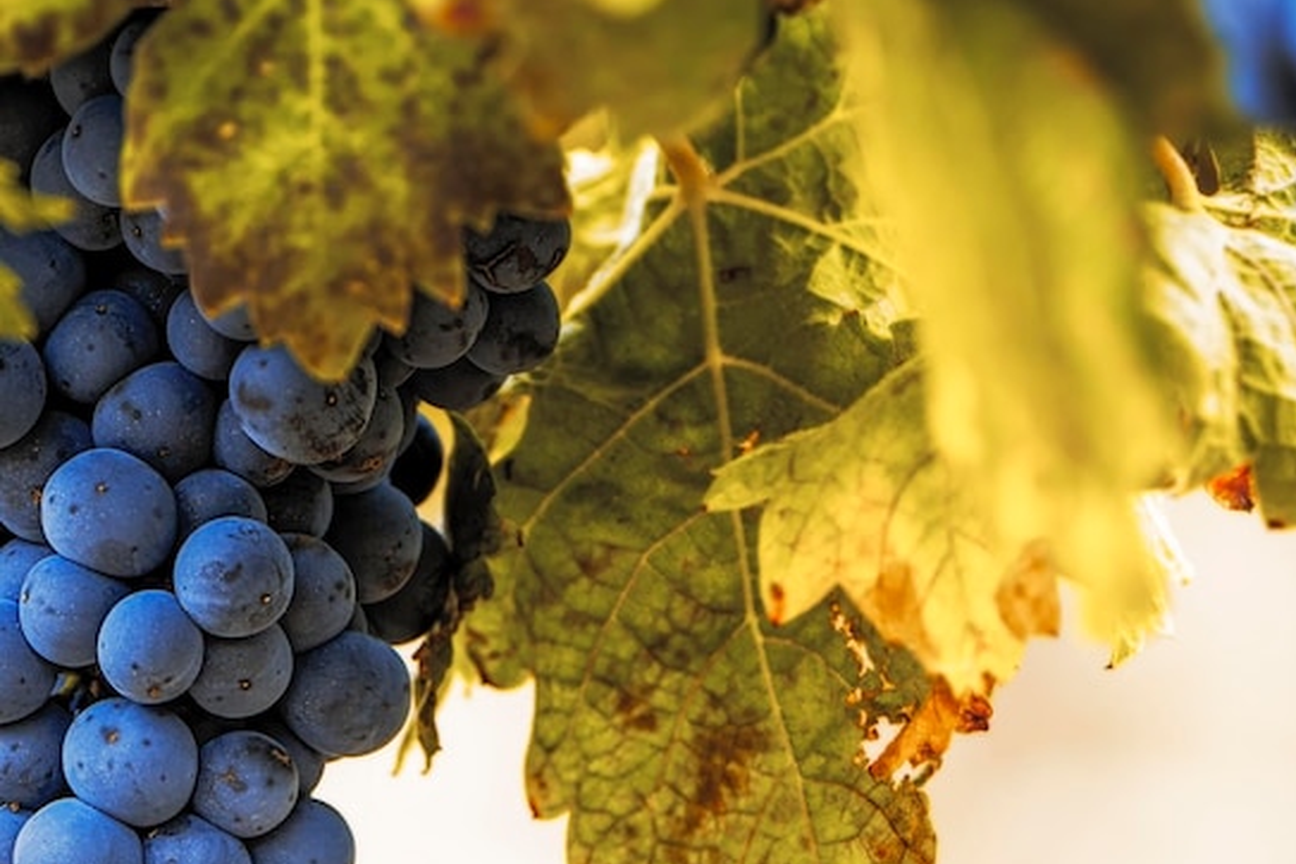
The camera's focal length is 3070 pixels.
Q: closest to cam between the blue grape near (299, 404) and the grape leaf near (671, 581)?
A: blue grape
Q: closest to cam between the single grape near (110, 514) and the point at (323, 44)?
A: point at (323, 44)
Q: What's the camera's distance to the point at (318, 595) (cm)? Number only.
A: 33.6
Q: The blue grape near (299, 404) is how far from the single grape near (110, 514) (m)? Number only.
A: 0.026
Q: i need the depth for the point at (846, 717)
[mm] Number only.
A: 374
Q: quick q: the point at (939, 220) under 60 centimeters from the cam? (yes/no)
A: Yes.
